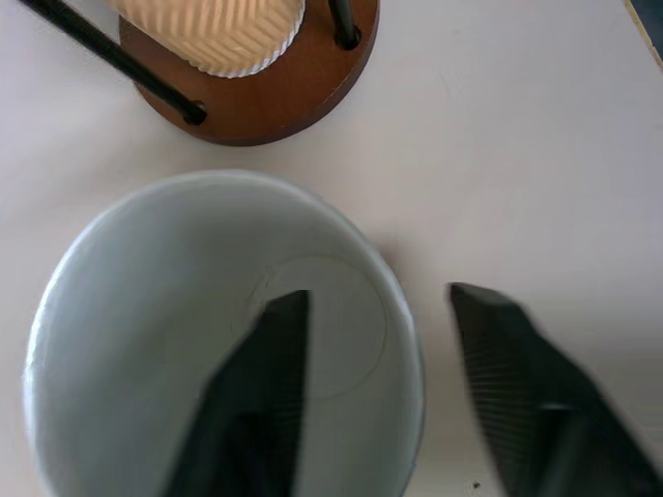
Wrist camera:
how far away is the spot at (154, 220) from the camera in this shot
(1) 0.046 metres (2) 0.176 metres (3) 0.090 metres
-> (3)
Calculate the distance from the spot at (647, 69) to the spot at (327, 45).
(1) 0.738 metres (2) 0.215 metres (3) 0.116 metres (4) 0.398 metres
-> (3)
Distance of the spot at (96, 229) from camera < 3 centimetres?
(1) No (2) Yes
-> (1)
